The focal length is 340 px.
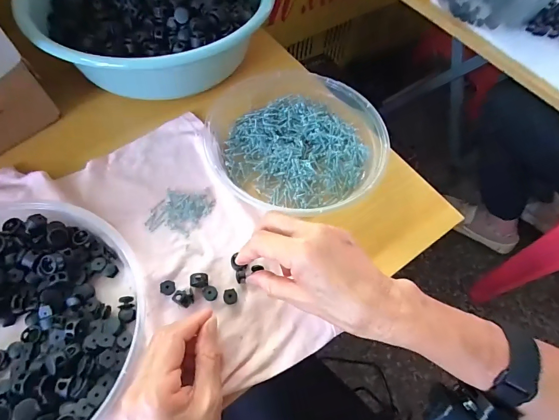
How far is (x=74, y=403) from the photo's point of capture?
0.863 feet

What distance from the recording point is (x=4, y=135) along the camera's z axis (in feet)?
1.266

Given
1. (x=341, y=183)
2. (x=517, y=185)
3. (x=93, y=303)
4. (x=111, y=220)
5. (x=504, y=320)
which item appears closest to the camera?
(x=93, y=303)

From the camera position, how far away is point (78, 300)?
1.018ft

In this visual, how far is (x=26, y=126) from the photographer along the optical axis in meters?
0.400

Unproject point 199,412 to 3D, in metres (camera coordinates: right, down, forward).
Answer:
(-0.057, 0.145, 0.245)

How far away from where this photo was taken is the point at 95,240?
0.339m

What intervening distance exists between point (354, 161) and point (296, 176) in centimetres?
7.5

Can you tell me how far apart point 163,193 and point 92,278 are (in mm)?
112

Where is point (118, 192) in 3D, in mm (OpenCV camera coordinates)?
(-177, -20, 377)

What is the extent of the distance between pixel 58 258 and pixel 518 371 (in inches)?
15.20

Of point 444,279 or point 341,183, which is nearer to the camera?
point 341,183

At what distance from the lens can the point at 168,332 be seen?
0.865 ft

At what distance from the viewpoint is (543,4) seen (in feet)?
1.973

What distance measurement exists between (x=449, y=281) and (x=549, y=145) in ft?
1.400

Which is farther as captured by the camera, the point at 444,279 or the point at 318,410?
the point at 444,279

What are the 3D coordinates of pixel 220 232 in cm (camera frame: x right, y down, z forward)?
(-6.3, 2.3, 36.4)

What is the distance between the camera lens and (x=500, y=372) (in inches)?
9.92

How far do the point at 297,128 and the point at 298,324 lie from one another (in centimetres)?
22.8

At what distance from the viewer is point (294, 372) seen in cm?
41.2

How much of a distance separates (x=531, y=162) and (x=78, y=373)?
0.820 meters

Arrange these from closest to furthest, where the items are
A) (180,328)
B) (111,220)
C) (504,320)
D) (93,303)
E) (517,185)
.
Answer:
(180,328), (93,303), (111,220), (517,185), (504,320)

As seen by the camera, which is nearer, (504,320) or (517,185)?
(517,185)
